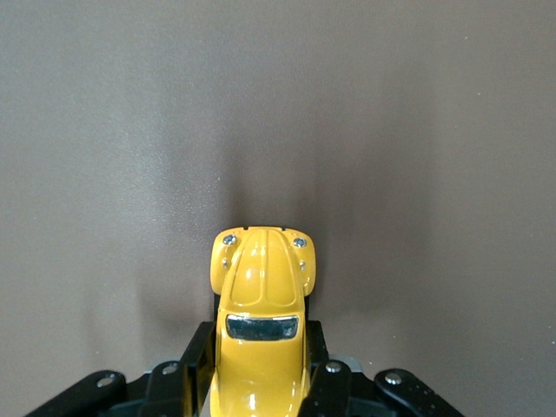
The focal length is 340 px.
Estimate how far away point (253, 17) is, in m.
0.15
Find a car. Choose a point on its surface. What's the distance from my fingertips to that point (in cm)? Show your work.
Where the fingertips would meet: pixel (259, 339), depth ≈ 16.4 cm
Car: pixel (260, 325), depth ≈ 13.2 cm
Forward = object depth - fingertip depth = 13.2 - 16.4 = -3.2 cm
Right of the fingertips ≈ 0.2 cm
Down from the fingertips ≈ -1.8 cm
Total distance = sqrt(forward^2 + right^2 + down^2) = sqrt((-3.2)^2 + 0.2^2 + (-1.8)^2) = 3.7 cm
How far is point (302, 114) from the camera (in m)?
0.16
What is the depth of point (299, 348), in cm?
13.5
